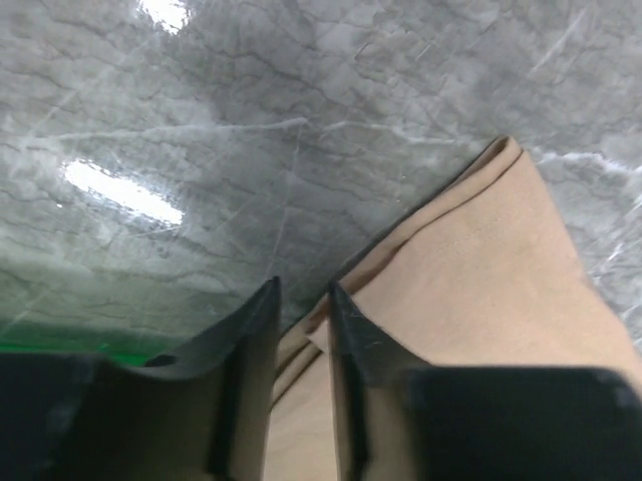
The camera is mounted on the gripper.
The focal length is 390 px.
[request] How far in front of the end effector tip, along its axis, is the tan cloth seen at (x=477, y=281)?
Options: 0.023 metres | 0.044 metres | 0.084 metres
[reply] 0.023 metres
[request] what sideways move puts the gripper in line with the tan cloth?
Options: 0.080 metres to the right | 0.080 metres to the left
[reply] 0.080 metres to the right
